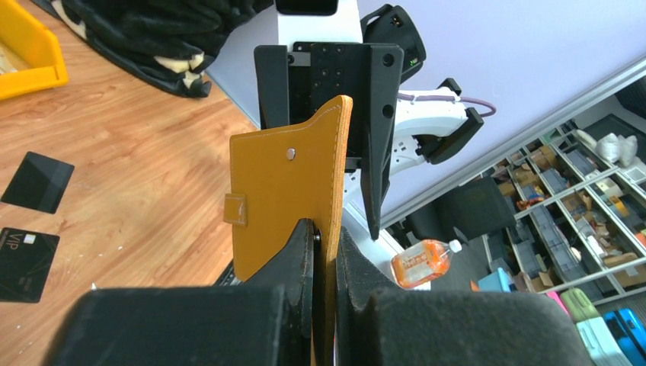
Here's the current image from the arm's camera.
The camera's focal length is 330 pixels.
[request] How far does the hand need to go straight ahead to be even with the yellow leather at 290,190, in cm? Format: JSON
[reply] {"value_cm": 1.6}
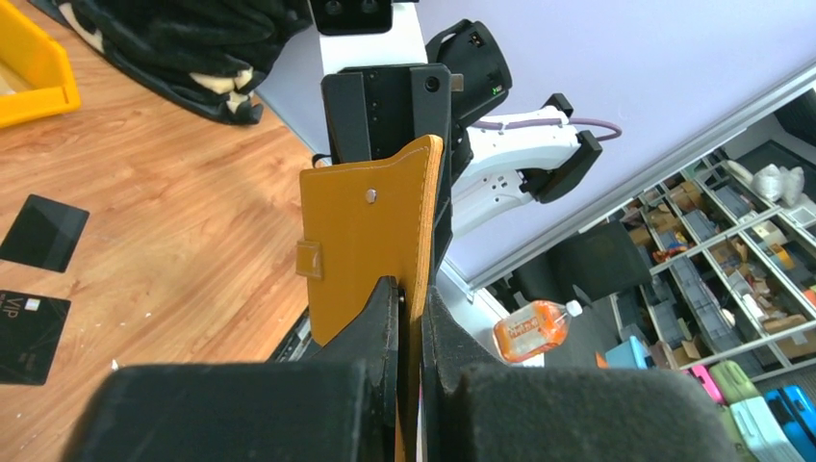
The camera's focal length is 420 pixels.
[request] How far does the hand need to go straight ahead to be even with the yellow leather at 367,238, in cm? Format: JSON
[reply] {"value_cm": 1.7}
